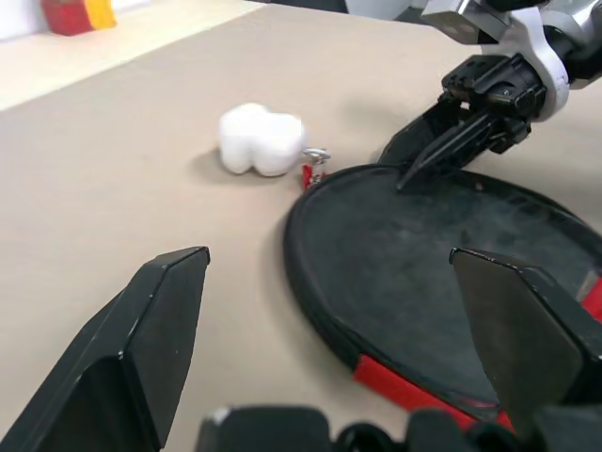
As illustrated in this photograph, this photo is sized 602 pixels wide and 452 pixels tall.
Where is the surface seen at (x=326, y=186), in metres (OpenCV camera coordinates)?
(0.017, -0.027, 0.248)

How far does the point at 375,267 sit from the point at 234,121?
14.5 cm

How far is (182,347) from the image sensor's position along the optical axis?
80 millimetres

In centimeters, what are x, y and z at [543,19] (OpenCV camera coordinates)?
(14.5, -12.5, 22.1)

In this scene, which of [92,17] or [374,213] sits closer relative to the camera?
[374,213]

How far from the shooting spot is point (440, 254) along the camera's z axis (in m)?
0.22

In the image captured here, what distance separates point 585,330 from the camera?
6.2 cm

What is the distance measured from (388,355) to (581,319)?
104mm

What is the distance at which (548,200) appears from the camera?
25.0cm

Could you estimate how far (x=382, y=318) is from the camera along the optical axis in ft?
0.59

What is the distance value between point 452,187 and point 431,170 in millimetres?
25

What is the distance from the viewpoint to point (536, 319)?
69 millimetres

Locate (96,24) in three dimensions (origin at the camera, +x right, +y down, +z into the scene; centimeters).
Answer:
(-33.4, -33.1, 59.7)

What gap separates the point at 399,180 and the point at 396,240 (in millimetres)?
52

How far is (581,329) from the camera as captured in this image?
62mm

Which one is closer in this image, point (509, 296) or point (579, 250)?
point (509, 296)

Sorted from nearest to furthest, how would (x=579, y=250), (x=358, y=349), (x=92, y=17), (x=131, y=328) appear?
(x=131, y=328), (x=358, y=349), (x=579, y=250), (x=92, y=17)

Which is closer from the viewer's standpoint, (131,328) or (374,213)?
(131,328)

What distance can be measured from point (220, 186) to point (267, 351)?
0.452ft

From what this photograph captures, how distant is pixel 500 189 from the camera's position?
25.5cm

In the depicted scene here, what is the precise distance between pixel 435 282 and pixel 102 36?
637mm

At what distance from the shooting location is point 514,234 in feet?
0.76

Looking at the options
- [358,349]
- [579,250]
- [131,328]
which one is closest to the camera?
[131,328]
